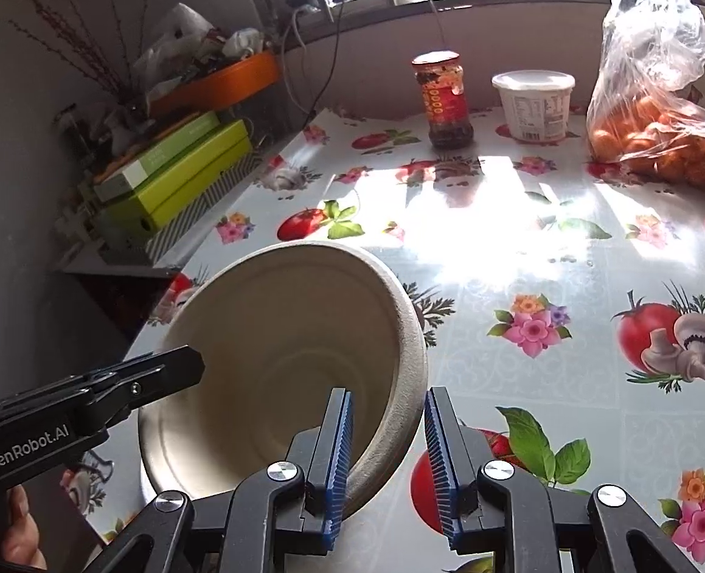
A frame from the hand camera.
### Please tell me the depth of pixel (342, 465) as seen from the camera.
85 millimetres.

### what is the distance from camera to pixel (514, 362) minus the distance to pixel (378, 567)
67 millimetres.

### Guess how far pixel (547, 160) is from the lens.
402 millimetres.

### Judging by depth only, is pixel (277, 8) nearer to the viewer than pixel (404, 302)? (yes/no)
No.

### Based on this photo, what's the distance between pixel (347, 387) and pixel (378, 567)?
104 millimetres.

### Pixel (404, 302) and pixel (277, 8): distance?
848 millimetres.

### Compute the depth of pixel (347, 387) in camera coordinates.
167 millimetres.

### Estimate how far pixel (342, 465) lies from pixel (514, 362) in the physical scene.
176 millimetres.

